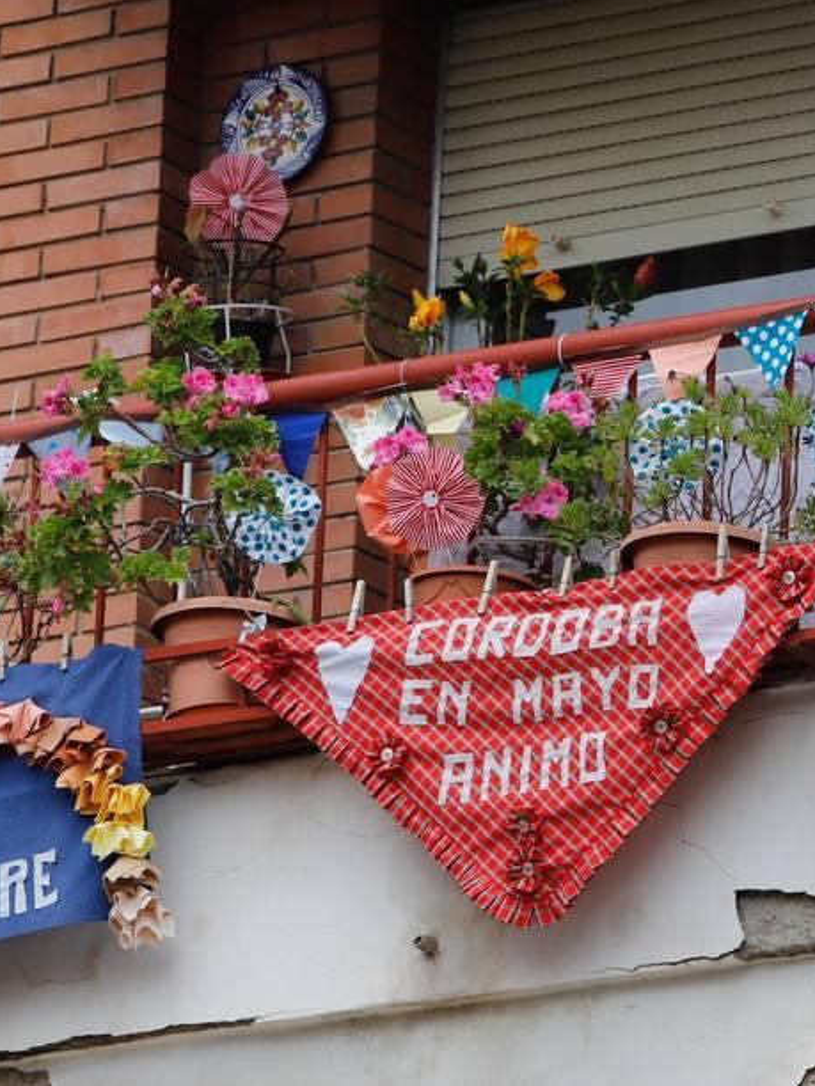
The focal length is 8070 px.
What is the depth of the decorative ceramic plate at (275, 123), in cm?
2143.6
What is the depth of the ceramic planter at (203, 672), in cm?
1765.3
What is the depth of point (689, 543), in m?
16.822
